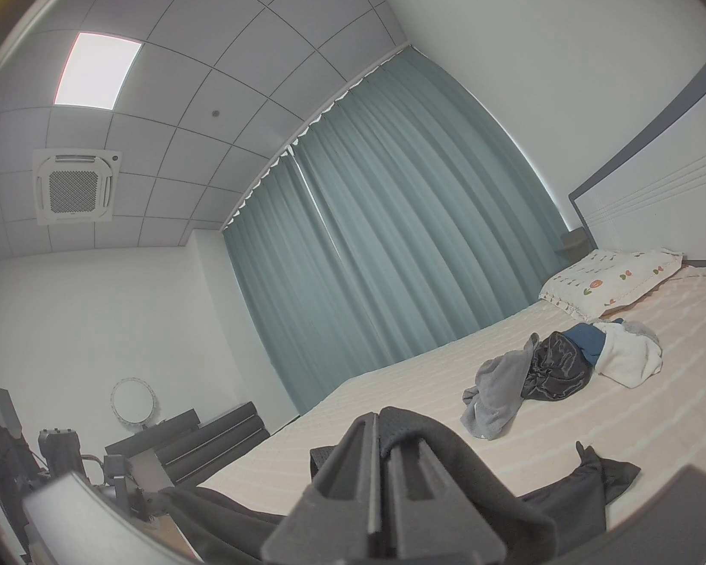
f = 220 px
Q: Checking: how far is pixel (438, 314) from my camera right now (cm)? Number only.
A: 160.0
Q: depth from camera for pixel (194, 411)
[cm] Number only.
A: 172.6
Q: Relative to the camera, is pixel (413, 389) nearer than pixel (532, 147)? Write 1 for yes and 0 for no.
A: 1
